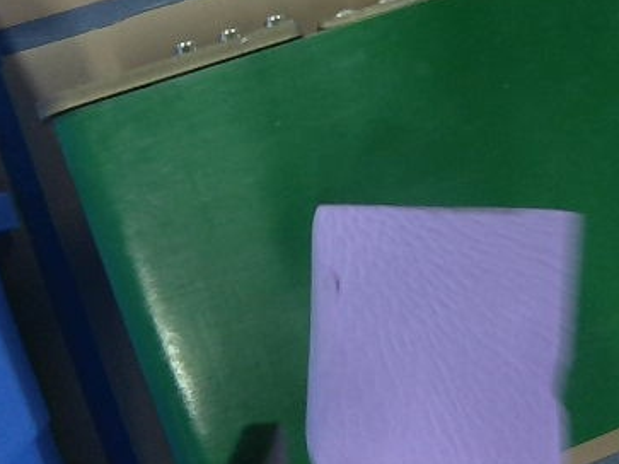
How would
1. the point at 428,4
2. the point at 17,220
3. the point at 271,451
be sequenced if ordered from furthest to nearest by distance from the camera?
the point at 17,220 > the point at 428,4 > the point at 271,451

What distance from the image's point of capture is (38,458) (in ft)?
0.933

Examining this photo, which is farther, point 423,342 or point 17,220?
point 17,220

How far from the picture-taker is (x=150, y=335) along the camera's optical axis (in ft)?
0.803

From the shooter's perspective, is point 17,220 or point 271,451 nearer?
point 271,451

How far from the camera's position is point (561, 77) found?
0.237 meters

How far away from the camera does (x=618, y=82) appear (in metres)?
0.237

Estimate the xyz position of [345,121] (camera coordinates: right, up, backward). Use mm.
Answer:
(11, 33, -238)

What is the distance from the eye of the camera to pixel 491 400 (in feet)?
0.792

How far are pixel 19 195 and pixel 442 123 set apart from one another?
164 millimetres

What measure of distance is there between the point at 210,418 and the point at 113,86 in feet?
0.336

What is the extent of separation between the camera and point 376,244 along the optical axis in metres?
0.238

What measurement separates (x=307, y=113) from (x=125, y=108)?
5.3 cm

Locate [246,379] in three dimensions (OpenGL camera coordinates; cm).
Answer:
(-1.8, -4.4, -24.4)

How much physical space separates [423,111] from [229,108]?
0.058m

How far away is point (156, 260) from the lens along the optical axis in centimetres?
24.2

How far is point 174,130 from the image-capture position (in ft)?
0.780

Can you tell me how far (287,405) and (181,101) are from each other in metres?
0.096

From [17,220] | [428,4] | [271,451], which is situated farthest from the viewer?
[17,220]

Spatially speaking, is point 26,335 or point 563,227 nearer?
point 563,227

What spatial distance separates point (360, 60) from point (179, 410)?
11.8cm

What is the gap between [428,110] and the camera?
23.8 cm

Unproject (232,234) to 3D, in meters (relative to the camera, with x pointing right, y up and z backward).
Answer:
(-0.023, -0.001, -0.241)
